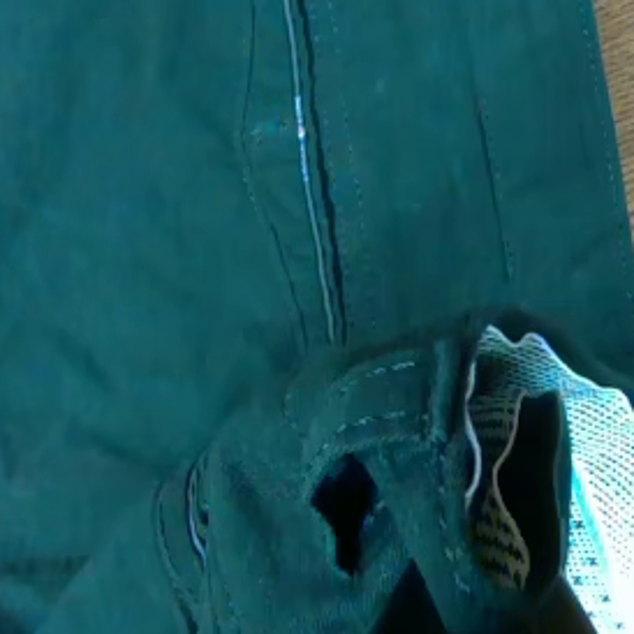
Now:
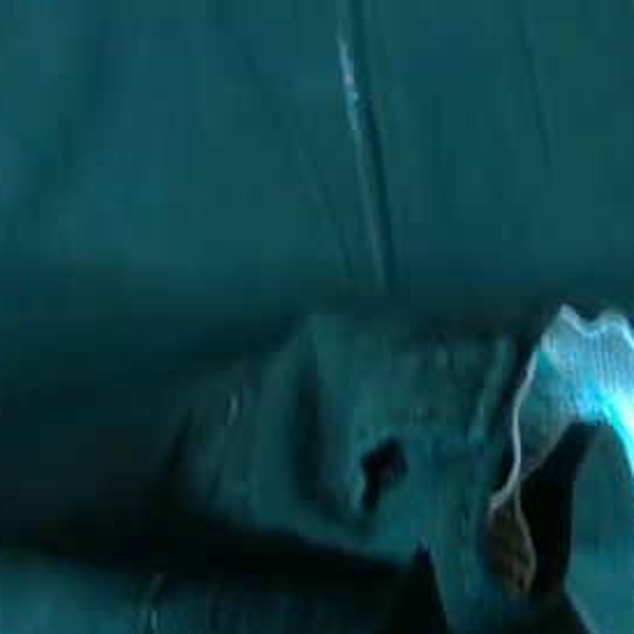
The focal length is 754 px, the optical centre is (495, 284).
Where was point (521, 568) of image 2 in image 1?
on the gripper
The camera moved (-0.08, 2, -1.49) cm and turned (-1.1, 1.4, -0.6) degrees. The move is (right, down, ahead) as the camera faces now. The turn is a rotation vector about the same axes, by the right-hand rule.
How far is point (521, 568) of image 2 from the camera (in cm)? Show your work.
Match in image 1: it moves with the camera, so can't triangulate
Depth ≈ 7.8 cm
